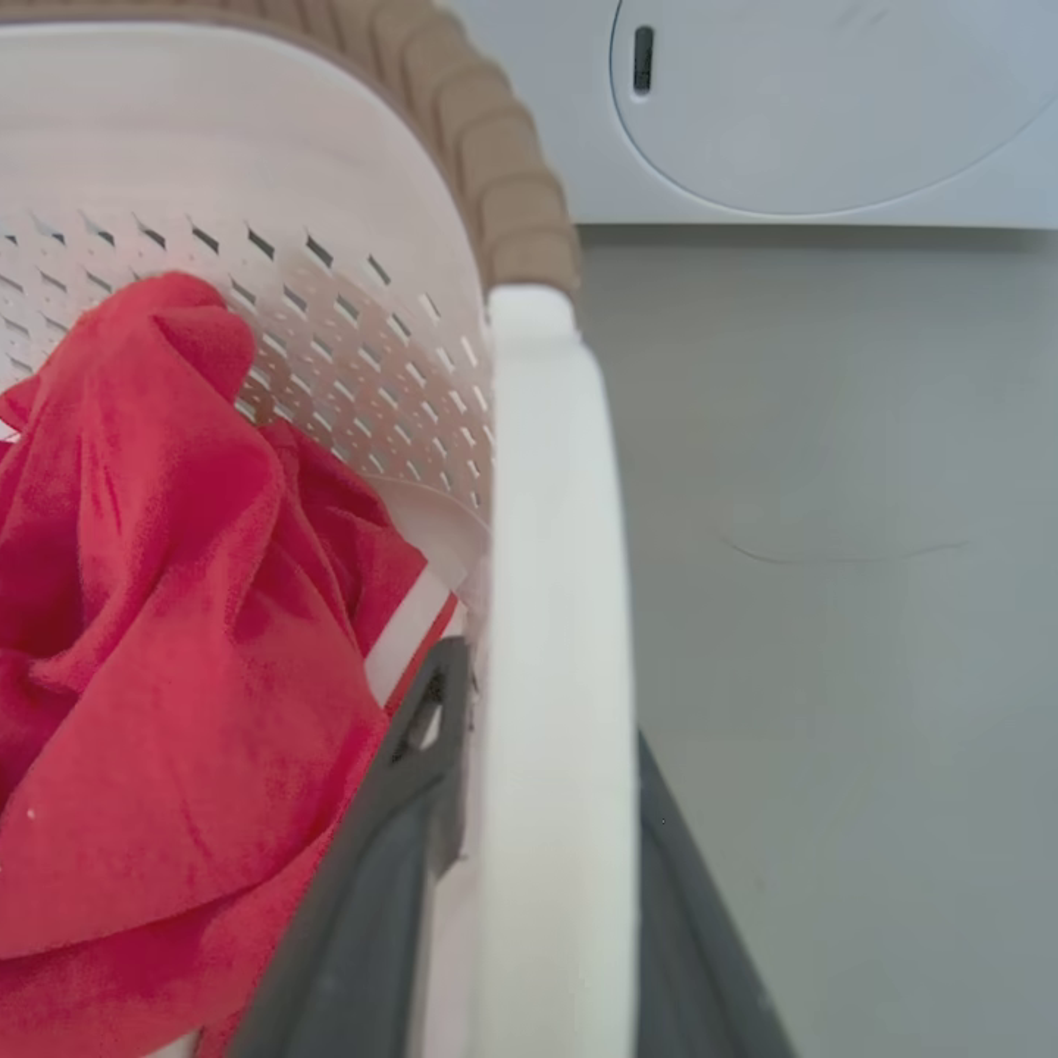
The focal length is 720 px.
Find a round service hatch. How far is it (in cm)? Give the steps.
Position in the image: (808, 108)
Edge pixels: (617, 108), (1044, 108)
Span in the image = 1044 - 617 = 427 px
True span: about 9.3 cm
Depth = focal length * true span / span in the image = 720 * 9.3 / 427 = 15.7 cm
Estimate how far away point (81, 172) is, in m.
0.115
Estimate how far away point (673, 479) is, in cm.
19.9
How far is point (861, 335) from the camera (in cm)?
19.9
